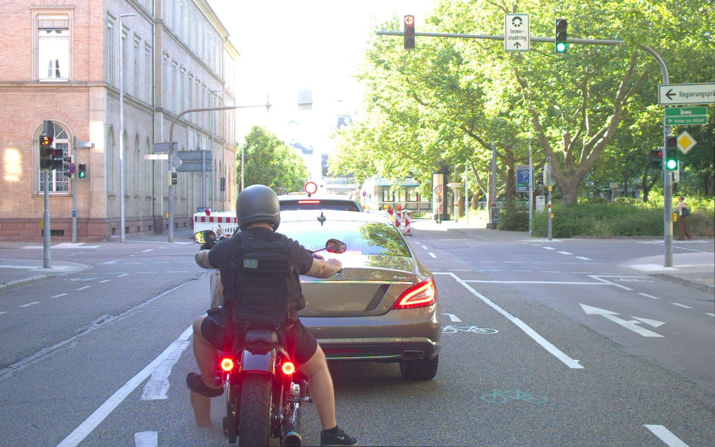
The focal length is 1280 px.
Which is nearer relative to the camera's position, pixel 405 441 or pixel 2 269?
pixel 405 441

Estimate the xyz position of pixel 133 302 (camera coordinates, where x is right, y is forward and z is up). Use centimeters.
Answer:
(-345, 1992, -129)

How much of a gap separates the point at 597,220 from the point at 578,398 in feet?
148

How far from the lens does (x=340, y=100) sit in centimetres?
5175

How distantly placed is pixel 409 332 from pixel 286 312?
270 cm

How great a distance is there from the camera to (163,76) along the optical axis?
2371 inches

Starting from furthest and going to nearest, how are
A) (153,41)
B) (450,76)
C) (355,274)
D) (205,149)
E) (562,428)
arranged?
(450,76)
(205,149)
(153,41)
(355,274)
(562,428)

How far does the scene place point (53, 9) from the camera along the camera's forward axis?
159 ft

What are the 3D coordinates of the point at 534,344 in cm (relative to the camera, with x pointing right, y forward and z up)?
(193, 1374, -135)

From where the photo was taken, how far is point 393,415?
9204 mm

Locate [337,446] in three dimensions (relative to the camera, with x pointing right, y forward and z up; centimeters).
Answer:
(-10, 759, -134)

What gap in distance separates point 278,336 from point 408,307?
281cm

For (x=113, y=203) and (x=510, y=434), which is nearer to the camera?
(x=510, y=434)

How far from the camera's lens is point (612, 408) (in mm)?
9636

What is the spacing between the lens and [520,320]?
16.5m

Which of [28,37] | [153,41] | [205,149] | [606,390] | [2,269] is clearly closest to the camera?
[606,390]

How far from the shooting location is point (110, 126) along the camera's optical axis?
158 feet

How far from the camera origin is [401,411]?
368 inches

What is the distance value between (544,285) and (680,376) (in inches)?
490

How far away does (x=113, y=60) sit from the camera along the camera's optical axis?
158 feet

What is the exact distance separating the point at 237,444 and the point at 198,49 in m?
65.3

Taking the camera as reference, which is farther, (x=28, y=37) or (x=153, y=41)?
(x=153, y=41)

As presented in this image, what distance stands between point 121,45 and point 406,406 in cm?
4301
